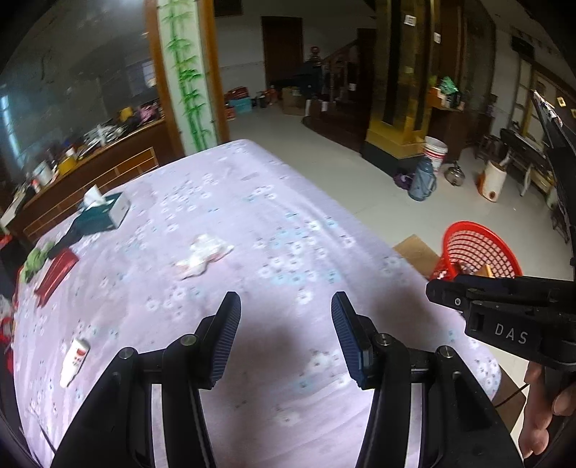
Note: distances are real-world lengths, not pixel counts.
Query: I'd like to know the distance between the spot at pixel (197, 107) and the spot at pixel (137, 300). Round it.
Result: 109 cm
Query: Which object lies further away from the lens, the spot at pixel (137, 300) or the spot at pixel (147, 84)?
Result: the spot at pixel (147, 84)
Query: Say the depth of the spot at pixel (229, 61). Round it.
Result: 323 cm
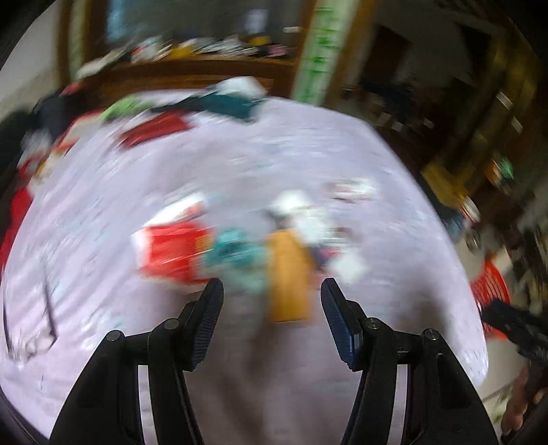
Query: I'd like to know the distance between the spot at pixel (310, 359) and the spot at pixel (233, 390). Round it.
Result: 9 cm
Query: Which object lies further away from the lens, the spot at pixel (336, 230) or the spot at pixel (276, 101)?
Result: the spot at pixel (276, 101)
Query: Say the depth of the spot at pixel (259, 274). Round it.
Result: 22 cm
